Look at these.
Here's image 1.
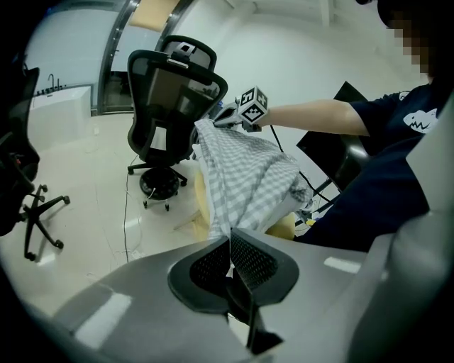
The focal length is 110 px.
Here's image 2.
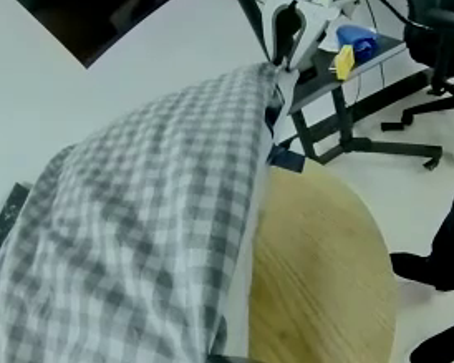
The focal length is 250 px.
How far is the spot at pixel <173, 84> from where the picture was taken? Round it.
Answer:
109 cm.
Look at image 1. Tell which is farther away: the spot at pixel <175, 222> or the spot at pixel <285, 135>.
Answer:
The spot at pixel <285, 135>.
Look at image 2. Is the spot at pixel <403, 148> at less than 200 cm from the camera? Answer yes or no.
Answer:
Yes.
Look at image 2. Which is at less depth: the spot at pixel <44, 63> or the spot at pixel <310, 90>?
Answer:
The spot at pixel <310, 90>.
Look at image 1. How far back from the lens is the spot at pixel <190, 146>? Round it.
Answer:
75 cm.
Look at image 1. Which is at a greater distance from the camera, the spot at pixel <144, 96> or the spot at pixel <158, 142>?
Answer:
The spot at pixel <158, 142>.
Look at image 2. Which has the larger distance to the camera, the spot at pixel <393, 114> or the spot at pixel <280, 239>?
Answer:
The spot at pixel <393, 114>.
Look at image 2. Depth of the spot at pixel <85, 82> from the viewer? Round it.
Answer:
97 cm.
